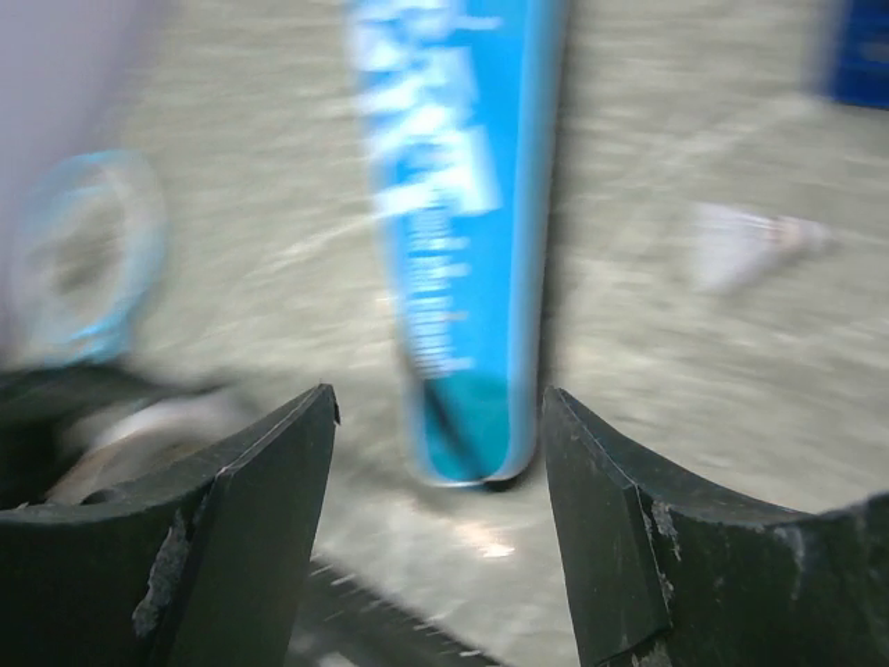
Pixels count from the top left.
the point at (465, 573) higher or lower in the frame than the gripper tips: lower
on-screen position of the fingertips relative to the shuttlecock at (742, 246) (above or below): below
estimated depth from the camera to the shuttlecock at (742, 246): 0.40 m
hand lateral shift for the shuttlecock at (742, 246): 0.22 m to the right
